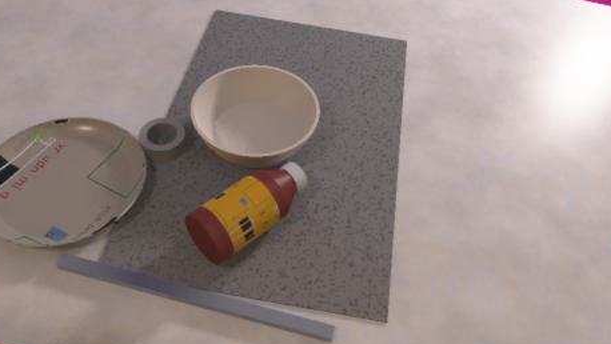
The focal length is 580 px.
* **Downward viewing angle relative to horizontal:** 51 deg
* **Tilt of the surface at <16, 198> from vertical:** 90 deg
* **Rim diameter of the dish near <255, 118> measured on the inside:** 13.1cm
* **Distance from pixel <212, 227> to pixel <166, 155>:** 13.7cm
